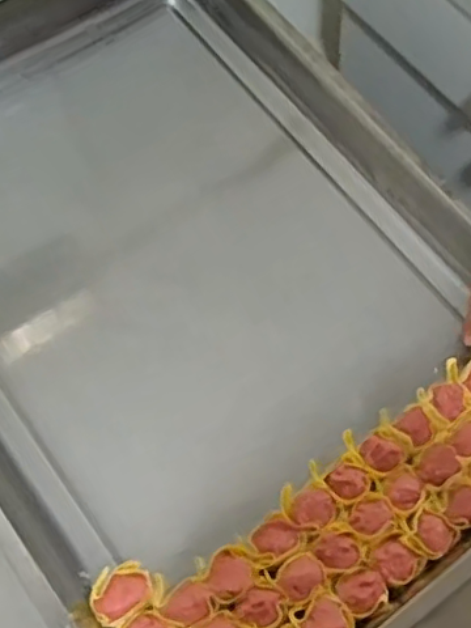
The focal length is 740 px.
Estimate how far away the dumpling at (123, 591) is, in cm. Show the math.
Endpoints: (92, 615), (153, 575)
Real size ~ 4.6 cm
Apparent size = sqrt((153 - 92)**2 + (615 - 575)**2) = 73 px
Distance from the camera = focal length * real size / apparent size = 740 * 4.6 / 73 = 46.6 cm
